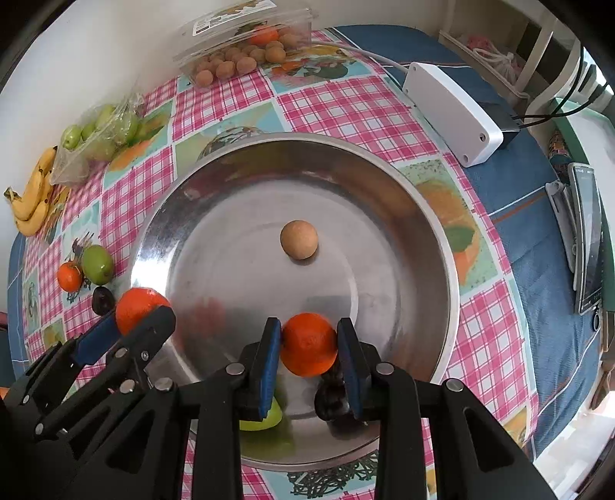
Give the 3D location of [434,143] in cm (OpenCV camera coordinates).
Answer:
(12.3, -11.6, 18.0)

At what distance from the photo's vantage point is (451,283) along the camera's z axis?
123 mm

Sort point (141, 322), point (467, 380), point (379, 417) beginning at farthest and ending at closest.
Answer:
point (467, 380) > point (141, 322) > point (379, 417)

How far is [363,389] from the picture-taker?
7.2 cm

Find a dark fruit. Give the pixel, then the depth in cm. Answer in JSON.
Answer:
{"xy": [330, 400], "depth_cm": 13.1}

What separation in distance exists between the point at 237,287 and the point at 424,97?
25.2 centimetres

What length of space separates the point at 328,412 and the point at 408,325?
78 mm

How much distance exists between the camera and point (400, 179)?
140mm

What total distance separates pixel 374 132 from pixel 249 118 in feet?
0.409

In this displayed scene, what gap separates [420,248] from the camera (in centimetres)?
14.2

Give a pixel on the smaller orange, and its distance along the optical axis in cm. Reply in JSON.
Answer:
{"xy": [309, 344], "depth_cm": 11.8}

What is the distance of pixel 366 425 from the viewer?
122mm

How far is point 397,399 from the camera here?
6.2 centimetres

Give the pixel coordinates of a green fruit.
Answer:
[269, 419]

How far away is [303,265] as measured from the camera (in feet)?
0.557

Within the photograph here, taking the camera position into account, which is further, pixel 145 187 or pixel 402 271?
pixel 145 187

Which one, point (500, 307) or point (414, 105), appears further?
point (414, 105)

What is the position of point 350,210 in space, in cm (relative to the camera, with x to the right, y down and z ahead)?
(3.3, -4.0, 17.0)

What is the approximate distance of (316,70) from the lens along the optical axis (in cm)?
21.0

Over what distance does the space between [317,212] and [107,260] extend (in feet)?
0.679

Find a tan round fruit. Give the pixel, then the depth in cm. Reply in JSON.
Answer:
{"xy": [299, 239], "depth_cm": 15.1}
